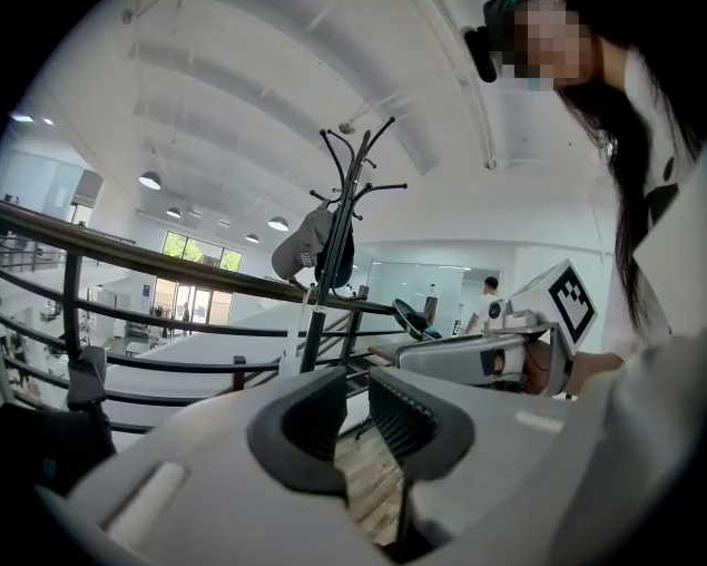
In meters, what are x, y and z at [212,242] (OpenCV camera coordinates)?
(-4.852, -1.405, 4.721)

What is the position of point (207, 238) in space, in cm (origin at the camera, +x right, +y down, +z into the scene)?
(-497.0, -151.0, 460.8)

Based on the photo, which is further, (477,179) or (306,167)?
(306,167)

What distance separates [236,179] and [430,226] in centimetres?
481.8

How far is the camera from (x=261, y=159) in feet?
9.862

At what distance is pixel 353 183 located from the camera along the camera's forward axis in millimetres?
552

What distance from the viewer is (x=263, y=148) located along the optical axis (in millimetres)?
2725

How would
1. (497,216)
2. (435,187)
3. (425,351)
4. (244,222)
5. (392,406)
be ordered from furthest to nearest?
(244,222), (435,187), (497,216), (425,351), (392,406)

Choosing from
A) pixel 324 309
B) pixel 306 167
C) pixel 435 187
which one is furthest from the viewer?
pixel 306 167

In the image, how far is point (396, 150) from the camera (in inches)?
96.42

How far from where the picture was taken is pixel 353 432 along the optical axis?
3.337 ft

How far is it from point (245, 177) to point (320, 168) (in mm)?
2053

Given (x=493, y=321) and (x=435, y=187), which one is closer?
(x=493, y=321)

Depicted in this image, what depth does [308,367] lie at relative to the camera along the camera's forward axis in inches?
19.58

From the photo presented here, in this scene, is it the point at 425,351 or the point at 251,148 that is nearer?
the point at 425,351

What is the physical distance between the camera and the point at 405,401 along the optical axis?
6.2cm

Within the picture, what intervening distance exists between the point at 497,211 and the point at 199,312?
7.766 m

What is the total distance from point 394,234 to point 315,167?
7.461ft

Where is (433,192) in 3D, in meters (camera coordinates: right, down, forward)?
(1.446, -1.653, 2.662)

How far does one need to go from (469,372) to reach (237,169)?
5.150 m

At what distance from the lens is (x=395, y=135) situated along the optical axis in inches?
82.71

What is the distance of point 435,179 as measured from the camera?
2622 millimetres

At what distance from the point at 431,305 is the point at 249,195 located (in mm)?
5347
